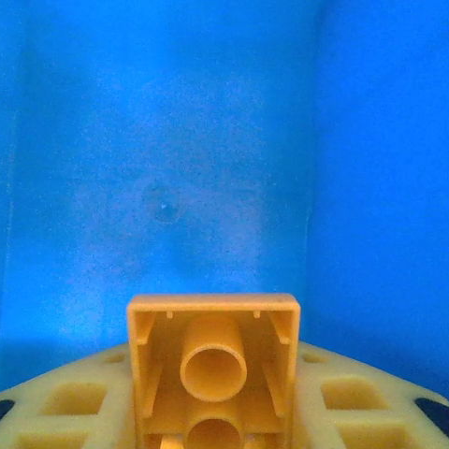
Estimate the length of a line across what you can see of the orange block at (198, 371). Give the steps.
Real span: about 3.0 cm
Edge pixels: (132, 371), (295, 371)
Apparent span = 295 - 132 = 163 px
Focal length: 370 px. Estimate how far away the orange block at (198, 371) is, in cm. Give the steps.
Distance from the camera = focal length * real span / apparent span = 370 * 3.0 / 163 = 6.8 cm
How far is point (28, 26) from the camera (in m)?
0.15
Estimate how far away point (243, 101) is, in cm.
15.9
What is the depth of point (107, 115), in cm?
15.5
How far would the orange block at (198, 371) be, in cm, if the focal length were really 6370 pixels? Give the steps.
Distance from the camera = focal length * real span / apparent span = 6370 * 3.0 / 163 = 117.2 cm
